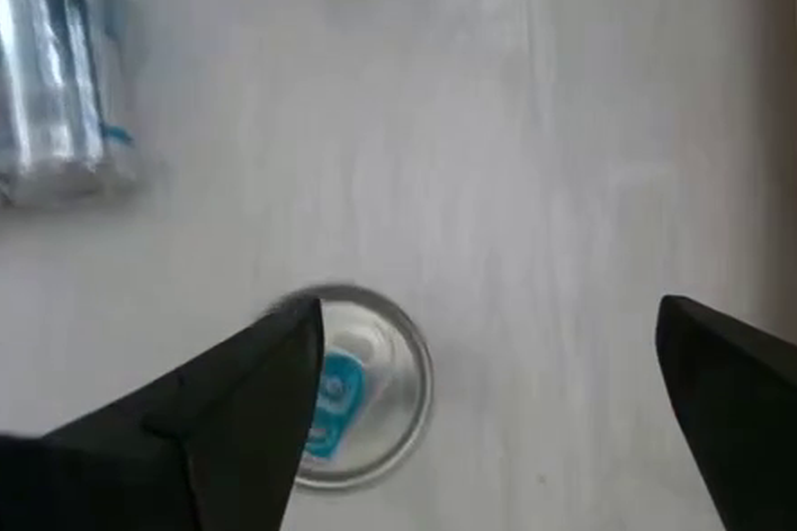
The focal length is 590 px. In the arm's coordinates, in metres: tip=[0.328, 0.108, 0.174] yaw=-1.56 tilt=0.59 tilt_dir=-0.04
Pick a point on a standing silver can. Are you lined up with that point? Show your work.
Standing silver can: at (348, 409)
Where the gripper would land: (446, 358)
Gap right in the picture ≈ -0.031 m
Gap up in the picture ≈ -0.016 m
Picture right, in the arm's axes = (cos(yaw), sin(yaw)) = (cos(-1.56), sin(-1.56)) = (0.011, -1.000)
Picture up, in the arm's axes = (-sin(yaw), cos(yaw)) = (1.000, 0.011)
Move = gap right · picture right + gap up · picture up = -0.031 · (0.011, -1.000) + (-0.016) · (1.000, 0.011) = (-0.016, 0.031) m
Goal = tip + move = (0.328, 0.108) + (-0.016, 0.031) = (0.312, 0.139) m
Length of the move = √((-0.016)² + 0.031²) = 0.035 m
Lined up (within 0.02 m)? 0.035 ≥ 0.02, so no
